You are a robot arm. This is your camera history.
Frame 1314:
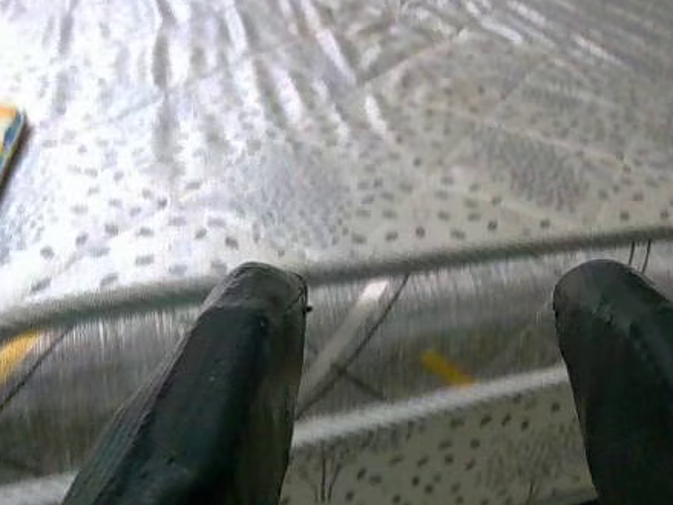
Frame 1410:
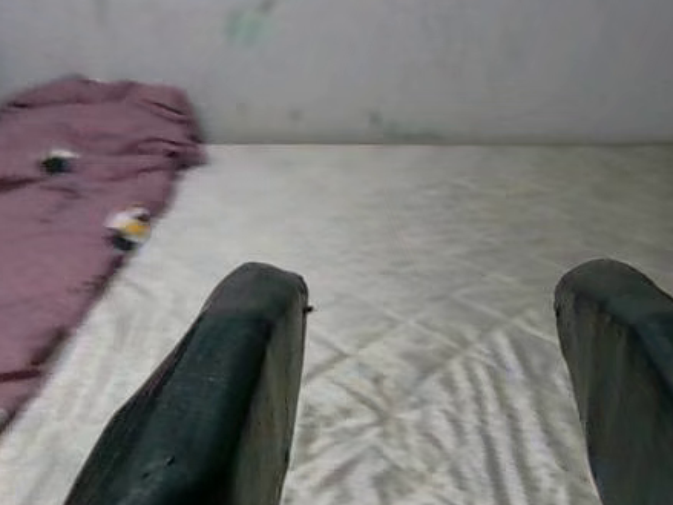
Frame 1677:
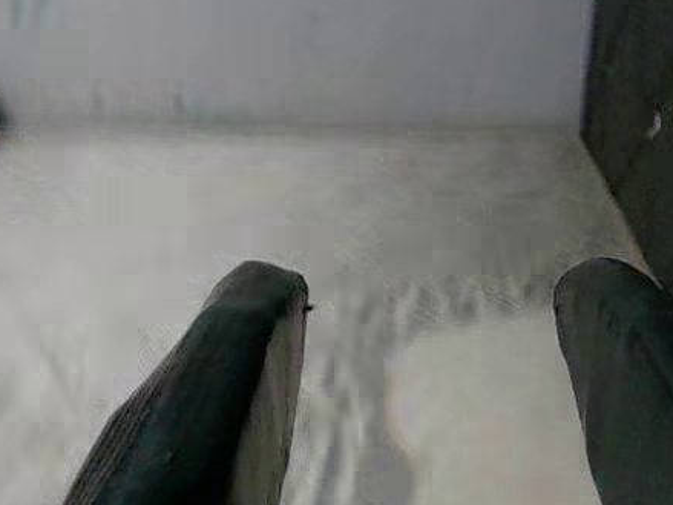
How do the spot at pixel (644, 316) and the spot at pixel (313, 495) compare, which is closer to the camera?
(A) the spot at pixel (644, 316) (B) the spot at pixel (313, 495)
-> (A) the spot at pixel (644, 316)
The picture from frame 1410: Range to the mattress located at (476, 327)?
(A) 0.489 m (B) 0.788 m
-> (B) 0.788 m
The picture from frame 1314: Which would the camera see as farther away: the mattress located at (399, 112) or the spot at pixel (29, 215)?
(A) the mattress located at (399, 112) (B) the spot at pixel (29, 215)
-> (A) the mattress located at (399, 112)
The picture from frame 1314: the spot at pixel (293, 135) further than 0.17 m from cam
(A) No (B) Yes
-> (B) Yes
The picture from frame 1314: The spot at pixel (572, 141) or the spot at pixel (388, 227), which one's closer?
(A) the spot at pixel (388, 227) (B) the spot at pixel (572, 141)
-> (A) the spot at pixel (388, 227)
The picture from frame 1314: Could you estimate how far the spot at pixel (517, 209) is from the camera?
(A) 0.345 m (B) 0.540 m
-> (A) 0.345 m
